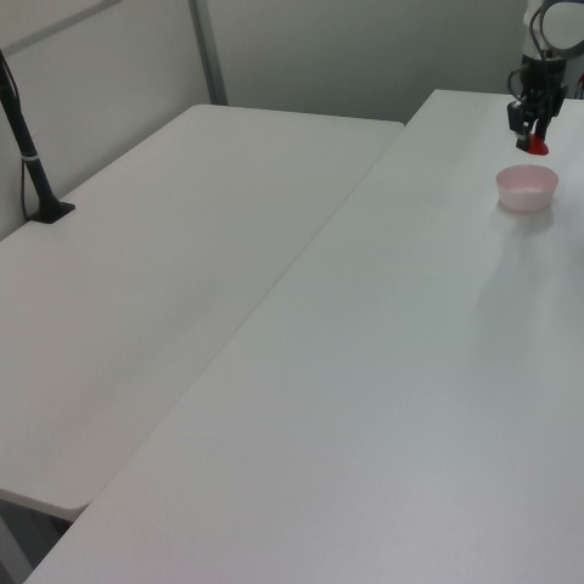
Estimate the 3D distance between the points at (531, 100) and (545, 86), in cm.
3.5
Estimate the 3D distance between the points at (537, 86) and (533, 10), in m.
0.128
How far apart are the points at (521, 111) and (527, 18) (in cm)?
15.0
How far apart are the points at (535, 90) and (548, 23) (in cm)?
19.9
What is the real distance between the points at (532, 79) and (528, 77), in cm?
0.8
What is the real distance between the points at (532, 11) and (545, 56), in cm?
7.4
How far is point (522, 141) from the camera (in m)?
1.345
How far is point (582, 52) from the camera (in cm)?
109.2
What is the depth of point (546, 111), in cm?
133.6
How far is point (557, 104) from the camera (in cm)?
135.0
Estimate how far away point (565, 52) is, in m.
1.104
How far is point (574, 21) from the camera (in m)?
1.058
